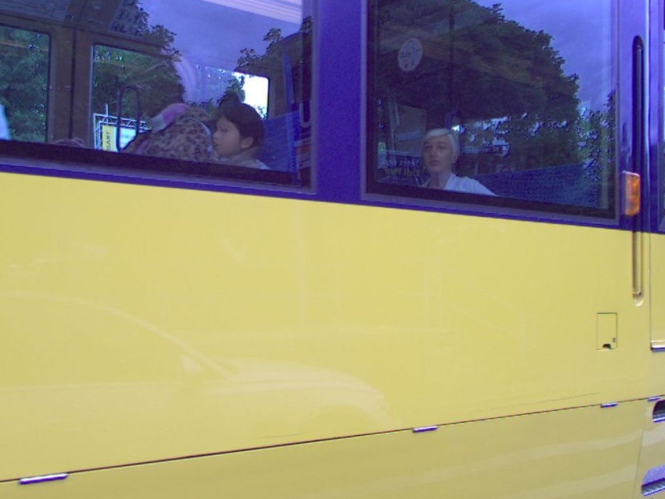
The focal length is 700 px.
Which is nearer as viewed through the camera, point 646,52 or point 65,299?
point 65,299

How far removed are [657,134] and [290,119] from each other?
202cm

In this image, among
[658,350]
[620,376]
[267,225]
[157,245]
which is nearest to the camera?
[157,245]

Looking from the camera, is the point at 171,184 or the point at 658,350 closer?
the point at 171,184

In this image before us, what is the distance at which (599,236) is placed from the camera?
128 inches

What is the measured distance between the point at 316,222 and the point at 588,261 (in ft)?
4.78

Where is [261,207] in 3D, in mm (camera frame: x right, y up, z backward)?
(-214, 120, -2072)

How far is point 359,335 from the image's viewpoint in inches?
89.9

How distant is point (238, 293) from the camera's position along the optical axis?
6.63ft

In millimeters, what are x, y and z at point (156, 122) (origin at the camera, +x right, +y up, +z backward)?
(-663, 461, -2559)

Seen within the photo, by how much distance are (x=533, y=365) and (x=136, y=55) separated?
1885 millimetres

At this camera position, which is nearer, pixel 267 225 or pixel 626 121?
pixel 267 225

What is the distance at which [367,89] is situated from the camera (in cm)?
225

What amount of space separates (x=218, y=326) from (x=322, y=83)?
81cm

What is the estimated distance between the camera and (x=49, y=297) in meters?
1.64

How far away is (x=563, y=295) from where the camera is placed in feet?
10.0

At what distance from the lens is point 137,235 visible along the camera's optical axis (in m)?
1.81

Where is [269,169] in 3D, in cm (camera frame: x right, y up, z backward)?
(-21, 25, -230)

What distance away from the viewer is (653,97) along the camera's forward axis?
352 centimetres

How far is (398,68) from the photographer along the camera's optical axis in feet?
7.58

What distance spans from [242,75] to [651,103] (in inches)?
90.5

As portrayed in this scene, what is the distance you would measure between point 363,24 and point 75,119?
2685 millimetres

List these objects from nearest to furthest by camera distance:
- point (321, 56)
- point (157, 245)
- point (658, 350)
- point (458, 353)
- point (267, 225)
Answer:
point (157, 245), point (267, 225), point (321, 56), point (458, 353), point (658, 350)
